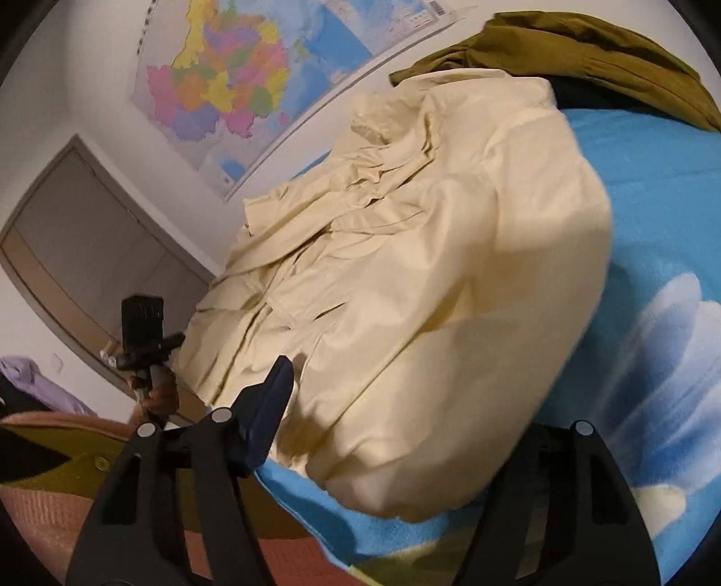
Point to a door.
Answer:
(90, 234)

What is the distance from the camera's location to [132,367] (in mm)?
286

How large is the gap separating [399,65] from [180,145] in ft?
2.575

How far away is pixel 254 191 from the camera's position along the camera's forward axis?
0.785 metres

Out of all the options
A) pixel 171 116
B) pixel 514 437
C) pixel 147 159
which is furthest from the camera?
pixel 147 159

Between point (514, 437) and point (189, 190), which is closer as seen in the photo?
point (514, 437)

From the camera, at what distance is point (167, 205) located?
1123 millimetres

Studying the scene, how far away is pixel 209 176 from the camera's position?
0.802 meters

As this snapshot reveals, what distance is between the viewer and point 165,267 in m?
1.279

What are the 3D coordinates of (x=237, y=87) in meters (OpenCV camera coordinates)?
(-0.290, -0.473, 0.466)

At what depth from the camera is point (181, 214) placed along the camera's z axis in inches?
45.30

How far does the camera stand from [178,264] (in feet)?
4.383

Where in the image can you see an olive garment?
(586,41)

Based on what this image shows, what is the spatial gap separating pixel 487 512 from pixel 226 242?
1355 millimetres

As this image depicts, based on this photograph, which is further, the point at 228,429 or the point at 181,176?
the point at 181,176

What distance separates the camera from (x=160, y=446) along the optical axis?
55mm

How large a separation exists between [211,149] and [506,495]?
3.099 feet

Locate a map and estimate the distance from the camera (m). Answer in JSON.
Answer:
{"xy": [225, 80], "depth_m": 0.452}

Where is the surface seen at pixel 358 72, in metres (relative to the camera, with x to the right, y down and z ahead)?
(-0.006, -0.387, 0.379)

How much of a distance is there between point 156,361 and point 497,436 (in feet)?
1.398
